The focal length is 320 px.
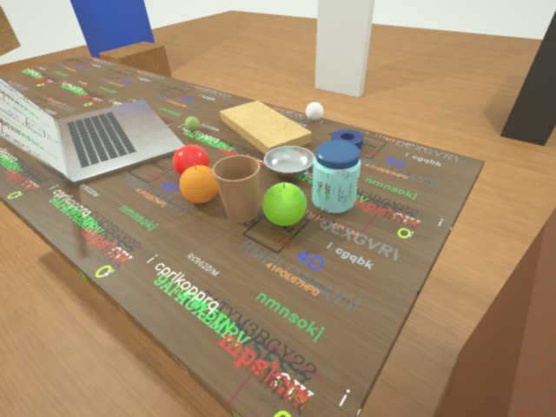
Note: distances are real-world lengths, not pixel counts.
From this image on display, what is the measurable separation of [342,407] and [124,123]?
30.96 inches

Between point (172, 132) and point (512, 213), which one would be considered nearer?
point (172, 132)

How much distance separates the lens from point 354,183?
20.04 inches

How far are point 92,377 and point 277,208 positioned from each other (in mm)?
892

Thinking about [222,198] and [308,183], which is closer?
[222,198]

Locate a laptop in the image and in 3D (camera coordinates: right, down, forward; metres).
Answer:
(84, 137), at (-0.456, -0.167, 0.763)

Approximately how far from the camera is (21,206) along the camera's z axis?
0.589 metres

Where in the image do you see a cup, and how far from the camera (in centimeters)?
(238, 191), 48.0 centimeters

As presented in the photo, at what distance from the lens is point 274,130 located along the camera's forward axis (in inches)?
28.68

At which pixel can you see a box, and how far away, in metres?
(265, 127), 0.743 metres

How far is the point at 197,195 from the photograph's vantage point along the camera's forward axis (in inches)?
21.26

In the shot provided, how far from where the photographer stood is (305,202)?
501 mm

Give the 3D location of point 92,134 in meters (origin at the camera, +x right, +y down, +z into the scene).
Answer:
(-0.446, -0.179, 0.778)

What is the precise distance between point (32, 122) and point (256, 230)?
56.4 cm

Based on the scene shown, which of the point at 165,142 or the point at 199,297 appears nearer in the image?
the point at 199,297

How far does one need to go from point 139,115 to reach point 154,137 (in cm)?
14.8

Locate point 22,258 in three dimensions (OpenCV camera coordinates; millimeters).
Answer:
(-1069, 209, 1351)

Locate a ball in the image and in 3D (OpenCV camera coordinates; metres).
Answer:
(314, 111), at (0.090, -0.236, 0.787)

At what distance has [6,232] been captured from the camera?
4.857ft

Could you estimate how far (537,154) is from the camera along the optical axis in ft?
5.957

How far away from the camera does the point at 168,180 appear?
0.635 metres
